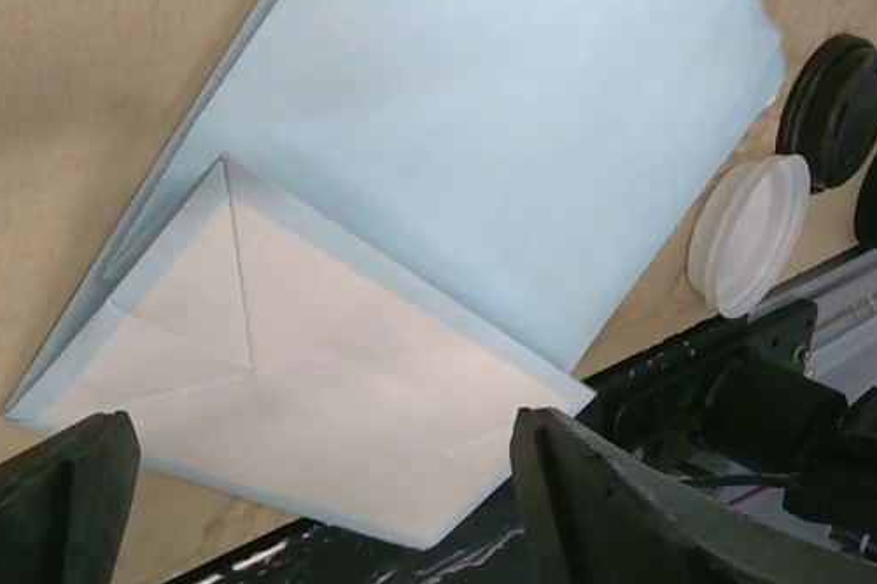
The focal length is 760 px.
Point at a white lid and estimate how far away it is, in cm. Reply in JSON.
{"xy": [753, 233], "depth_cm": 39.3}
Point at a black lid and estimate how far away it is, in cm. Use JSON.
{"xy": [834, 107], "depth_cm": 39.9}
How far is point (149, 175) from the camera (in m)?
0.22
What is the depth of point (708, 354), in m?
0.44
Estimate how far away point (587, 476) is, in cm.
10.8
